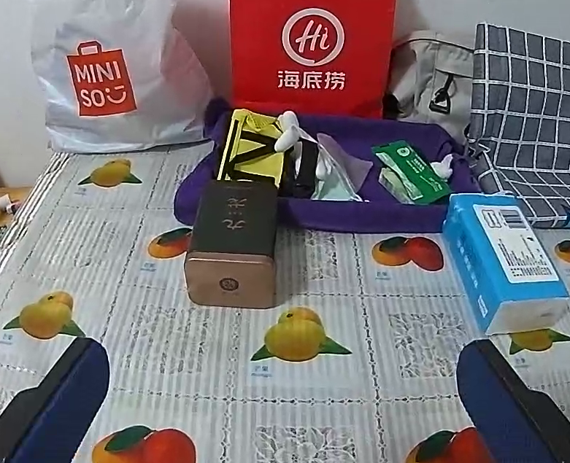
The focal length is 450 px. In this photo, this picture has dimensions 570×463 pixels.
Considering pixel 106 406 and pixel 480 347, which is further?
pixel 106 406

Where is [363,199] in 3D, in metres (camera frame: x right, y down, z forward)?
(0.098, -0.039, 0.550)

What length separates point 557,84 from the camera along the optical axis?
575mm

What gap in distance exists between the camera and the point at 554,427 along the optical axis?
0.071 metres

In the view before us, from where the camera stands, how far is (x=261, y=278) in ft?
1.308

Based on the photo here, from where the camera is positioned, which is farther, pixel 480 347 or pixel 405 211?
pixel 405 211

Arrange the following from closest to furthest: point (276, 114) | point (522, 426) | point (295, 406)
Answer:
point (522, 426), point (295, 406), point (276, 114)

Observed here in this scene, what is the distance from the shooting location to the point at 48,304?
0.408 metres

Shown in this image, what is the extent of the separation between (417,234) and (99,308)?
36.1 centimetres

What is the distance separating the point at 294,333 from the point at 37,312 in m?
0.257

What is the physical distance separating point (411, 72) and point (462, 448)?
53.1 centimetres

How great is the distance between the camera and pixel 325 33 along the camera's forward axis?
0.569 meters

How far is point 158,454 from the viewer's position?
308 millimetres

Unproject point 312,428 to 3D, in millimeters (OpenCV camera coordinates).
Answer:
(22, 158, 335)

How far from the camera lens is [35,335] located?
376mm

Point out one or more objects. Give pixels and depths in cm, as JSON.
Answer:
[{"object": "red paper bag", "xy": [313, 33], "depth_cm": 56.8}, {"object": "purple cloth tray", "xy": [349, 215], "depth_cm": 49.8}, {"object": "yellow-and-black pouch", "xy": [247, 153], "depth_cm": 52.0}, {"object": "dark rectangular box", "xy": [233, 244], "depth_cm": 40.0}, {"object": "white MINISO plastic bag", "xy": [105, 55], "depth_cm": 48.7}, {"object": "green packet", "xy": [411, 175], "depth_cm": 54.8}]

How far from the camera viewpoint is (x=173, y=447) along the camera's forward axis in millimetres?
314

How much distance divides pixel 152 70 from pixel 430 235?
392 mm
